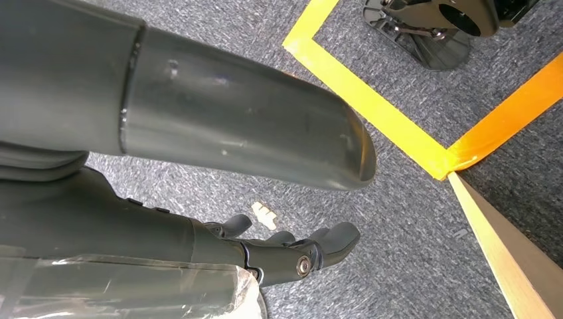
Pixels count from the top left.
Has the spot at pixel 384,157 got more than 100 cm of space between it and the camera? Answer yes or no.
No.
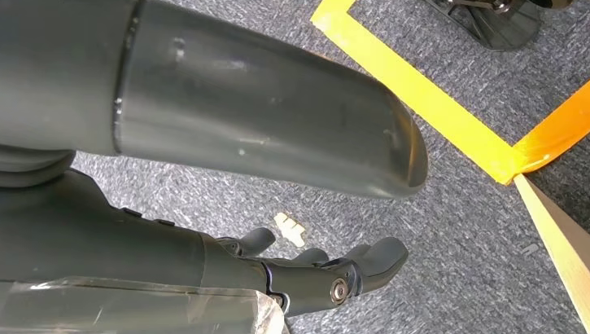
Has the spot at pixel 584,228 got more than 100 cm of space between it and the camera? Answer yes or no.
No.
